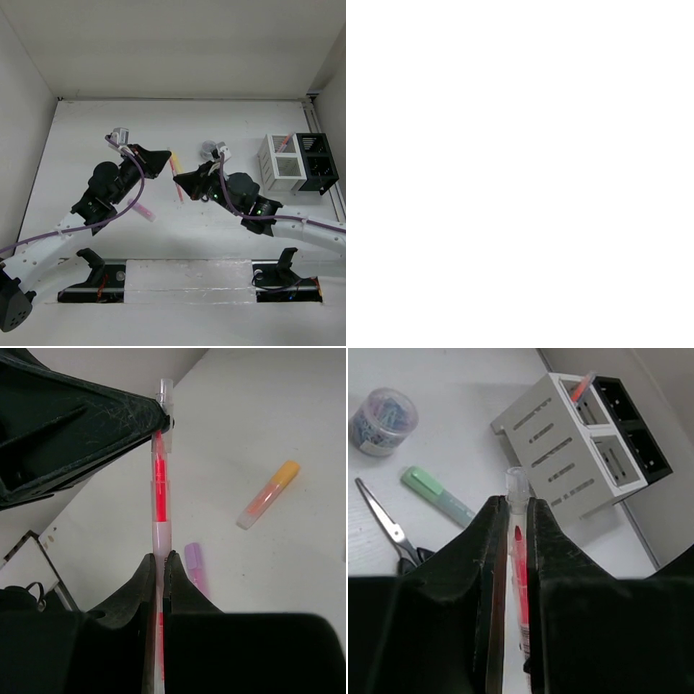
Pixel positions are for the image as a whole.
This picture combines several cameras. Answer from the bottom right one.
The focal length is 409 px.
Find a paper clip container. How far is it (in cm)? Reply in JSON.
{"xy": [382, 421], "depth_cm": 42.7}
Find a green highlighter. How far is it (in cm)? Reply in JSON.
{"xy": [438, 494], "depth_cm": 46.8}
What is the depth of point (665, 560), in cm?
79.8
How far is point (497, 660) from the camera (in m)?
0.090
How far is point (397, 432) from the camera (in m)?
0.428
